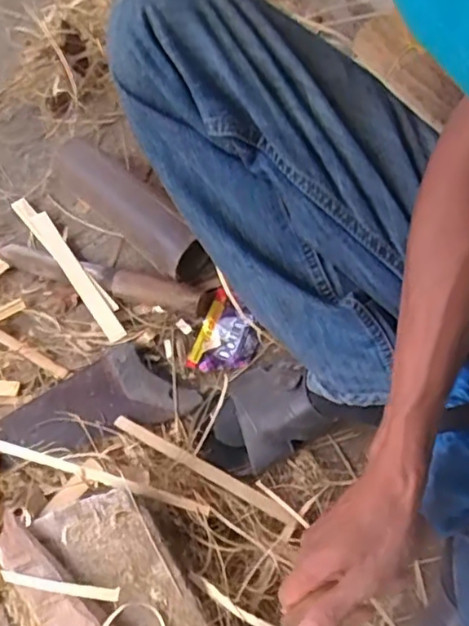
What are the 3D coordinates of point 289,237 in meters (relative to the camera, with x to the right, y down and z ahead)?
(0.047, -0.064, 0.512)

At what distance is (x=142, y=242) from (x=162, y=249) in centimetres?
4.1

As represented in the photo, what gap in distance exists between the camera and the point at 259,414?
642mm

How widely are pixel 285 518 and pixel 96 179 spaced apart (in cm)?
47.6

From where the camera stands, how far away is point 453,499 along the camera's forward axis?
500 mm

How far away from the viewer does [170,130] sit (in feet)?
1.535

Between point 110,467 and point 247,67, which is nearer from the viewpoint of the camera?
point 247,67

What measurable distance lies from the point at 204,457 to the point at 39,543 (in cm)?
19.4

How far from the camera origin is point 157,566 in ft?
1.760

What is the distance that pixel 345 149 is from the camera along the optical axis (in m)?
0.454

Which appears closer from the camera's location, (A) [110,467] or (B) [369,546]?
(B) [369,546]

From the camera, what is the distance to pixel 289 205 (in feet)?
1.545

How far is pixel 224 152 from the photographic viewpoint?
47.0 cm

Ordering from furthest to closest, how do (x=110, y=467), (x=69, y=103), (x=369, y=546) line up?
1. (x=69, y=103)
2. (x=110, y=467)
3. (x=369, y=546)

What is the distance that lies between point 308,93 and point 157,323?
0.379m

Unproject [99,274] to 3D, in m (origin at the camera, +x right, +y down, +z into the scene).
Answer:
(-0.172, -0.048, 0.767)

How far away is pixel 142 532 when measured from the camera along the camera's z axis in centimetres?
54.8

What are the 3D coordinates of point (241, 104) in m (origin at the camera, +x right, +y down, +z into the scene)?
(0.005, -0.152, 0.447)

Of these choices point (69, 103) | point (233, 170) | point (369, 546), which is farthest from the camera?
point (69, 103)

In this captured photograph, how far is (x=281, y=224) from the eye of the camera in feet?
1.651

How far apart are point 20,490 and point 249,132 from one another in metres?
0.453

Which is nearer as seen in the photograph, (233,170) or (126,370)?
(233,170)

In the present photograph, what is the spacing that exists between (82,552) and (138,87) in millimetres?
405
